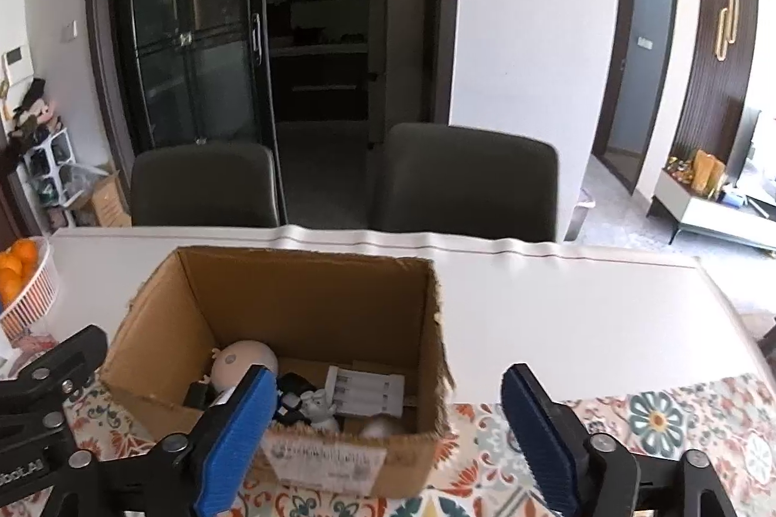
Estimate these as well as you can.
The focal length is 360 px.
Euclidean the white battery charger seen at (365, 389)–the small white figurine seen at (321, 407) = 46 mm
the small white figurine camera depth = 309 mm
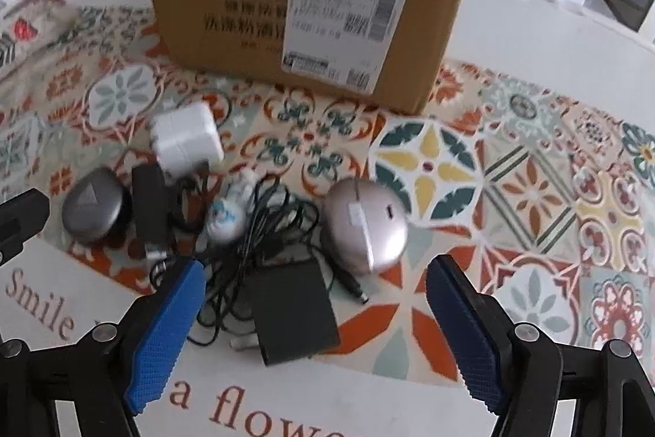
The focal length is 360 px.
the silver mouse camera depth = 197 mm
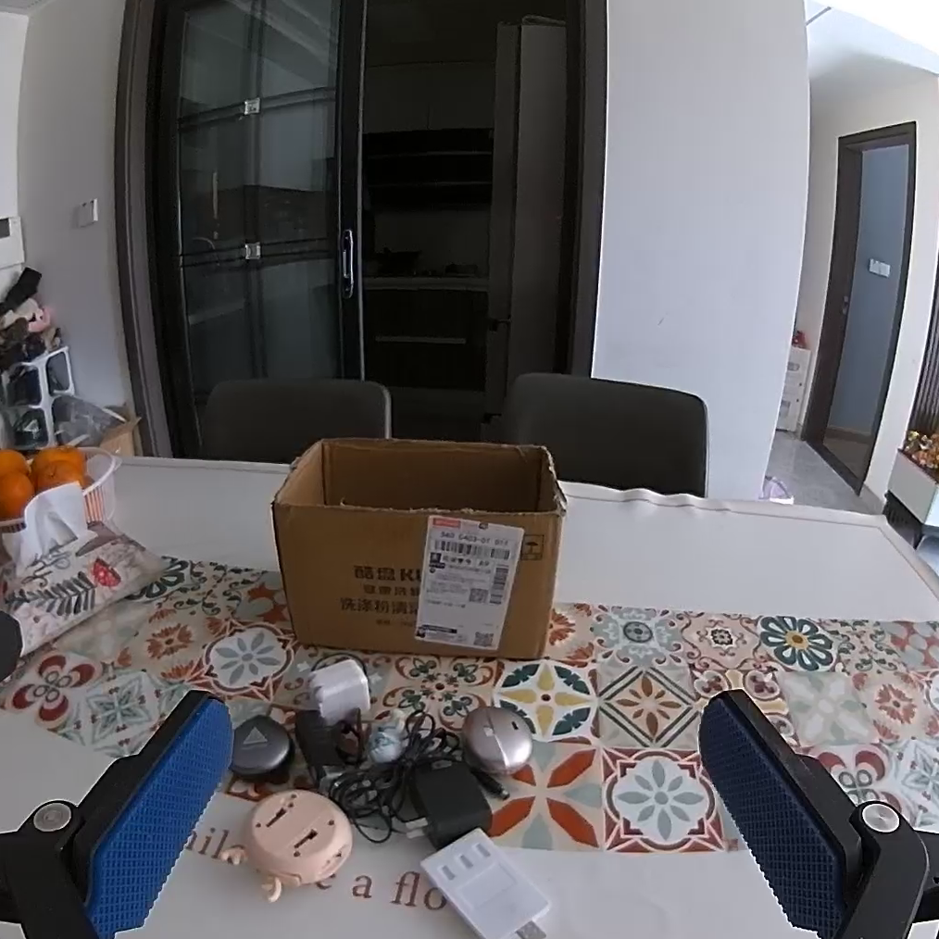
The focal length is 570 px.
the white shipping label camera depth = 471 mm
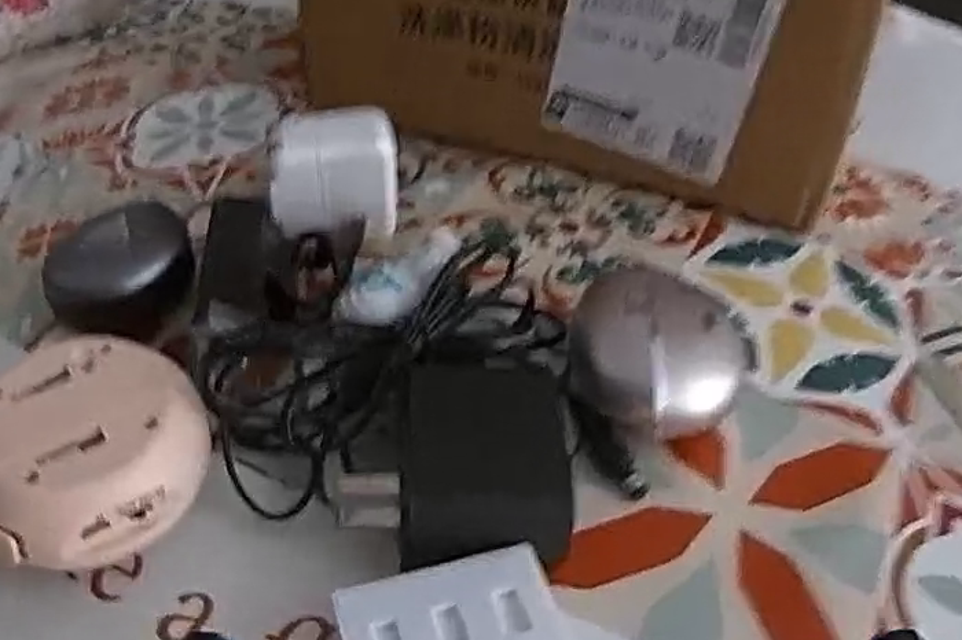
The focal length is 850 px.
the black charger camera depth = 197 mm
